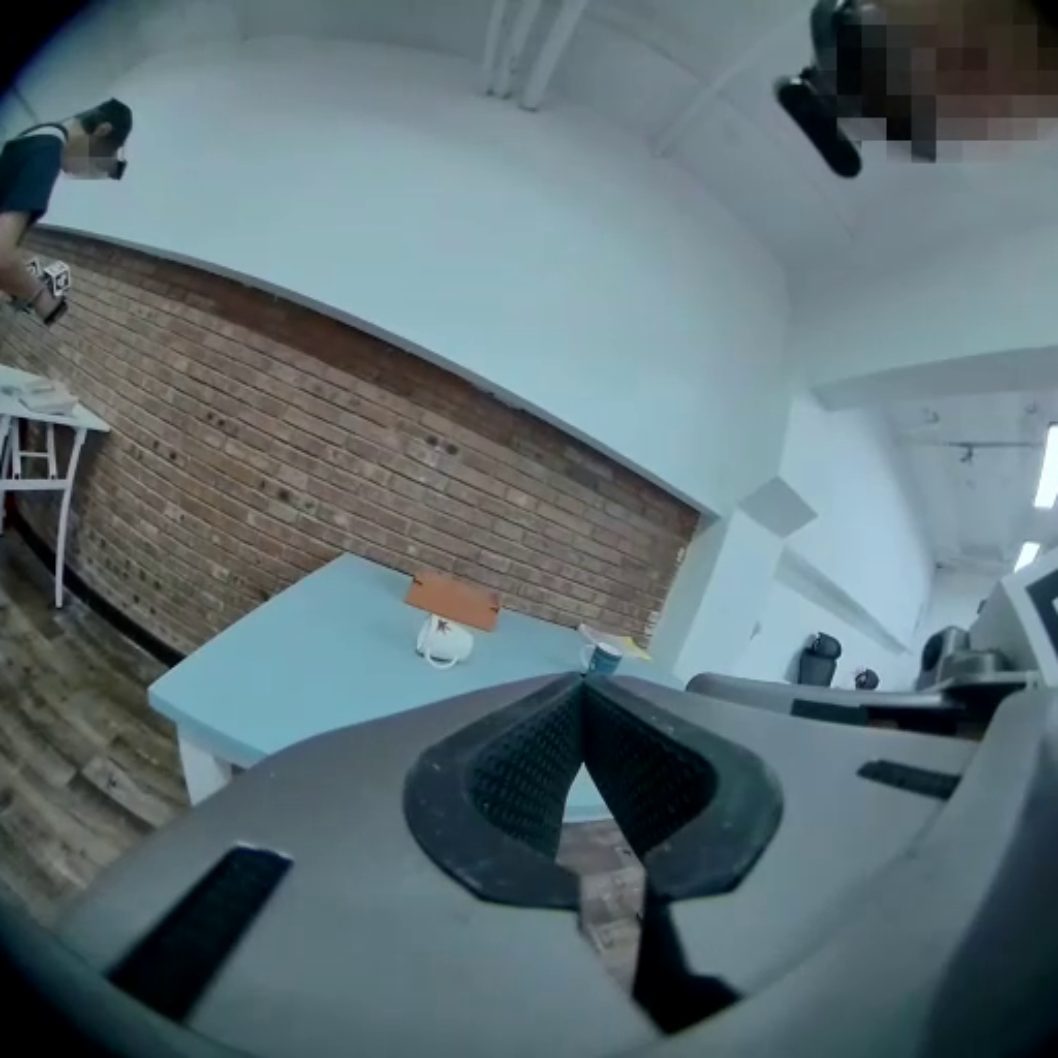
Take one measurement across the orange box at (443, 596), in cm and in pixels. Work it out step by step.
Real span ≈ 23.6 cm
Endpoints: (411, 585), (497, 615)
Apparent span = sqrt((497 - 411)^2 + (615 - 585)^2) = 91 px
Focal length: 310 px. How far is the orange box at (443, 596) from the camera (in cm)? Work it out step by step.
Distance from the camera = focal length * real span / apparent span = 310 * 23.6 / 91 = 80.4 cm
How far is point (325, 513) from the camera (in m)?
0.83
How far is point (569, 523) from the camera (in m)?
1.14
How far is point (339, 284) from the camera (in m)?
0.66
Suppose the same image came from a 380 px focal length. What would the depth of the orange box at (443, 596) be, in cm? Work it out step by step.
Distance from the camera = focal length * real span / apparent span = 380 * 23.6 / 91 = 98.5 cm
